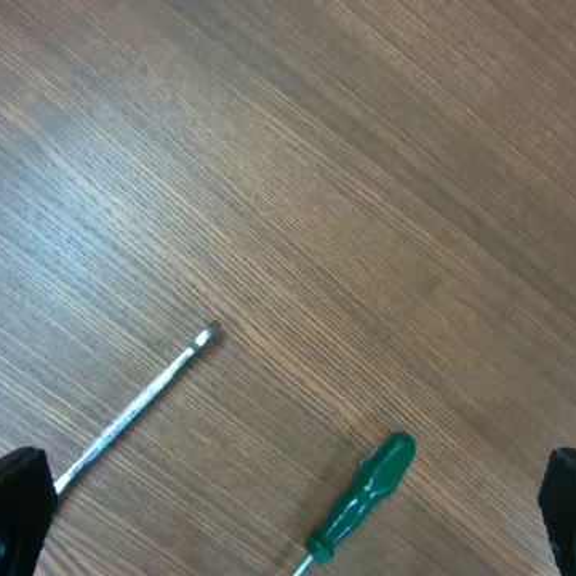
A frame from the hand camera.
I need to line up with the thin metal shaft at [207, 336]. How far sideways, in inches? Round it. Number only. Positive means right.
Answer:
-2
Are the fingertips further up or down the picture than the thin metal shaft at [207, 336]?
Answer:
down
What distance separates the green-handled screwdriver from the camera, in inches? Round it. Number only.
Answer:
10
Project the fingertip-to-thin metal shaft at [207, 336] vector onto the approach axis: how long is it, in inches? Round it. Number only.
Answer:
6
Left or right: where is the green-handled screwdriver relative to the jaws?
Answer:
right
